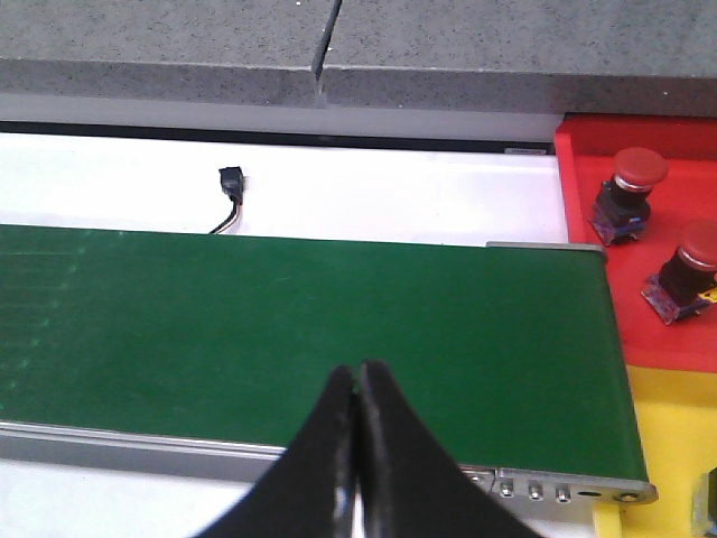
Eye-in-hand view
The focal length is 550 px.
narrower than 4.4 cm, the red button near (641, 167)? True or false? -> True
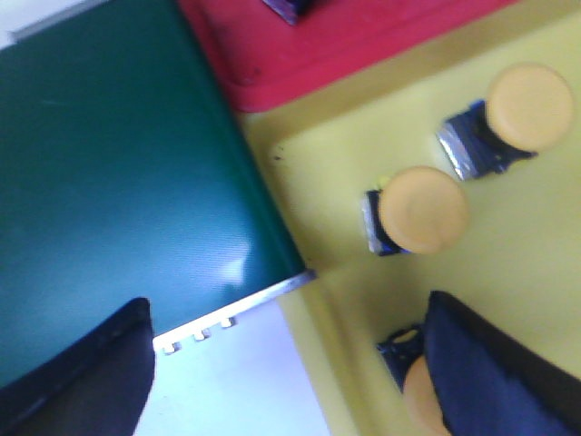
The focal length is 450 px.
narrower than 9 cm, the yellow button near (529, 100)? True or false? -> True
